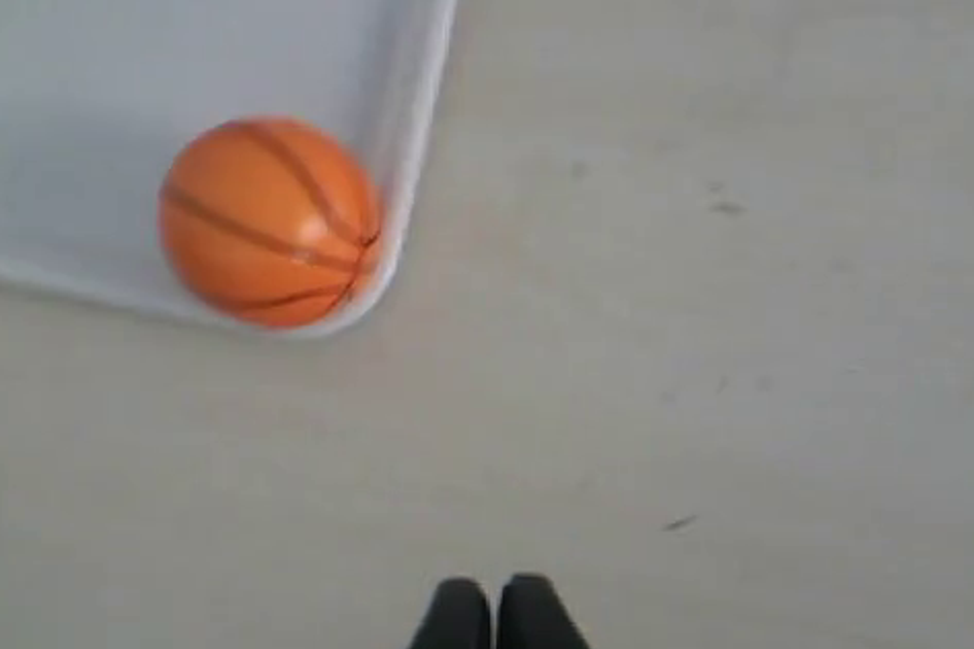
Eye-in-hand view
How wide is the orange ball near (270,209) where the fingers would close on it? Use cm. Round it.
6
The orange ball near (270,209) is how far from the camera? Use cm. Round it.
26
